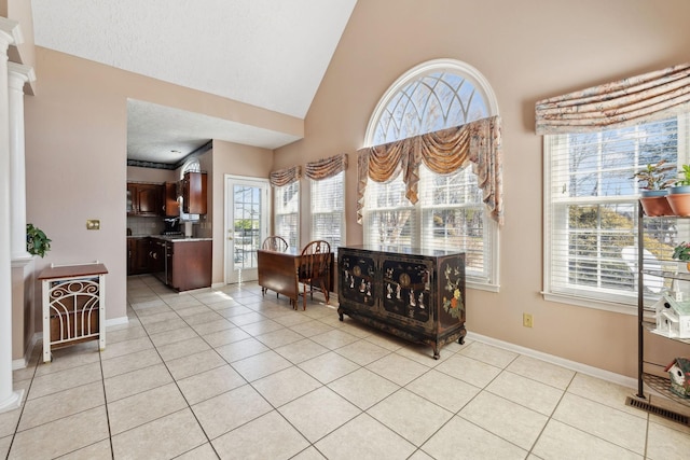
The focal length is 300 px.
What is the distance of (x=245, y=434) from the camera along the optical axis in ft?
5.52

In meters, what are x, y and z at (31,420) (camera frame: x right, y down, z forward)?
(-1.91, 1.16, 1.80)

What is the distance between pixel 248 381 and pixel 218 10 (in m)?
3.92

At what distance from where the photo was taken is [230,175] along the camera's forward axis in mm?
5496

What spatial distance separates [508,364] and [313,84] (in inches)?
180

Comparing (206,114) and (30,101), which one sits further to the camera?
(206,114)

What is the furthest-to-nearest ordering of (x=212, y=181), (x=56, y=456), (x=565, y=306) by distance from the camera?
(x=212, y=181)
(x=565, y=306)
(x=56, y=456)

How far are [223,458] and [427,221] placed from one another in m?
2.73

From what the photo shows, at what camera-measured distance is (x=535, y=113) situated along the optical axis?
2.52 meters

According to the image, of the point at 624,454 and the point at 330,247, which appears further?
the point at 330,247

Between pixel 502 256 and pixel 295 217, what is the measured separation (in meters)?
3.64

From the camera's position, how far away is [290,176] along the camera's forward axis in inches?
212

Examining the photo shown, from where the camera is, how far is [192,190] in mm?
5406

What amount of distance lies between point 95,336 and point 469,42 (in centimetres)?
460

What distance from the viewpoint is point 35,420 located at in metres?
1.80

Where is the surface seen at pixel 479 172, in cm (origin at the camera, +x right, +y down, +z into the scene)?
(126, -54, 279)

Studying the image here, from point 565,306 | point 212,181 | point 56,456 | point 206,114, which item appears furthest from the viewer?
point 212,181

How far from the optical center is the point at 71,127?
10.5 feet

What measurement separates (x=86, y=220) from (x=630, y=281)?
5124 mm

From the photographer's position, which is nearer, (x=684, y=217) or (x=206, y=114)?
(x=684, y=217)

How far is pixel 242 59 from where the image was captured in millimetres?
3957

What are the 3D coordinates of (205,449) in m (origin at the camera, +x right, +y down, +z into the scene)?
(-0.74, 1.16, 1.56)

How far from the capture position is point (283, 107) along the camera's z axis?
486cm
